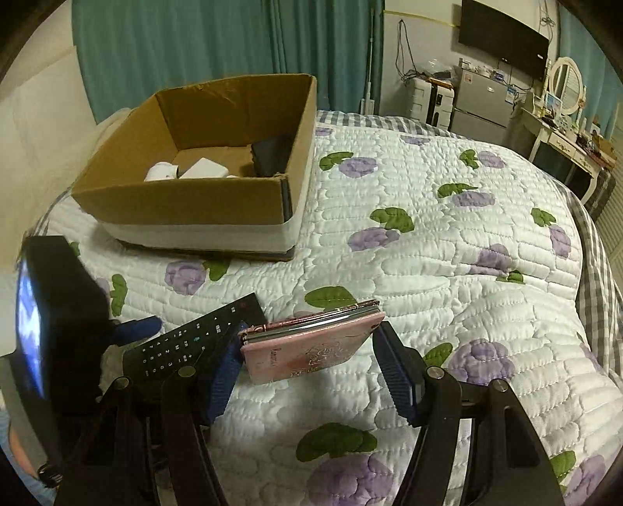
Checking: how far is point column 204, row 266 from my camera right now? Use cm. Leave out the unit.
20.7
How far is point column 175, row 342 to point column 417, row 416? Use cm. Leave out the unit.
17.7
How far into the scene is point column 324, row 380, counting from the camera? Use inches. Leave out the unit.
5.8
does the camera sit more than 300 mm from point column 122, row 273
No.
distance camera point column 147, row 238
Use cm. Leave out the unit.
18.2
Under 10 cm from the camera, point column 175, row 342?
No.
